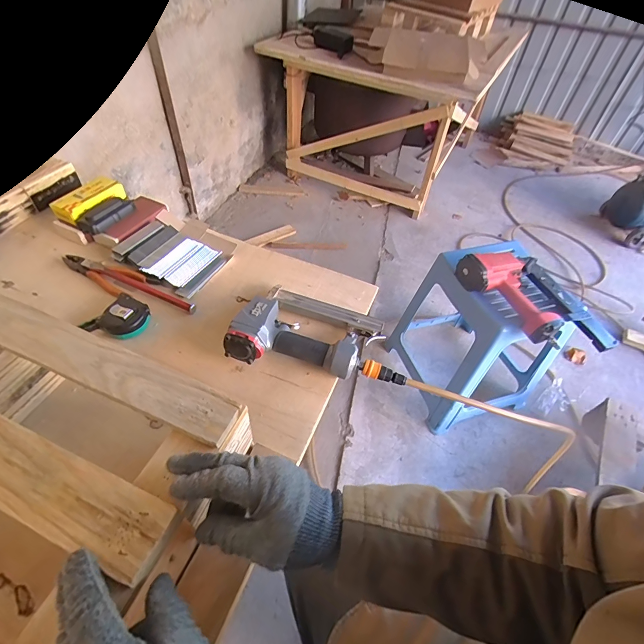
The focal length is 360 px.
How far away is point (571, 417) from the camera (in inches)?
43.86

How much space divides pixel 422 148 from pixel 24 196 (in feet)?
4.976

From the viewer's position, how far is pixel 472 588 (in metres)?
0.292

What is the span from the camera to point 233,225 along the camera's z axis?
1665 mm

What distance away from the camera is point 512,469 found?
3.475 feet

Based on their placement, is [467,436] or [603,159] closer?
[467,436]

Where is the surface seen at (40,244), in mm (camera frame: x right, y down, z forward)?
(-545, -151, 704)

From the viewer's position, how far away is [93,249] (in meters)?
0.699

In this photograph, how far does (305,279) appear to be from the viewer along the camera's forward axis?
0.689 metres

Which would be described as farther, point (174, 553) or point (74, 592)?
point (174, 553)

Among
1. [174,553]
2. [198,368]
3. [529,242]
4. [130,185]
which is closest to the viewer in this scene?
[174,553]

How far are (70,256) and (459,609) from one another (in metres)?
0.771

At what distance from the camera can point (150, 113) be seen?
1214mm

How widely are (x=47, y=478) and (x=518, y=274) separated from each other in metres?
0.934

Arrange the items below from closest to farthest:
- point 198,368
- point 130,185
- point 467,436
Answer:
point 198,368 < point 467,436 < point 130,185

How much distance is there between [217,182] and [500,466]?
5.125ft

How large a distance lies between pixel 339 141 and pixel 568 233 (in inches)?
42.11

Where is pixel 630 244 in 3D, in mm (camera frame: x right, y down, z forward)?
(1323, -334, 1558)

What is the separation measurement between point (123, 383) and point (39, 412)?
208 millimetres

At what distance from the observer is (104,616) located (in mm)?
238

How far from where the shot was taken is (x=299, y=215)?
168.2 cm

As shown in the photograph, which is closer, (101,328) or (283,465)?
(283,465)

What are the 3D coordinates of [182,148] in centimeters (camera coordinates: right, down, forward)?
(-51.8, -64.6, 135.5)
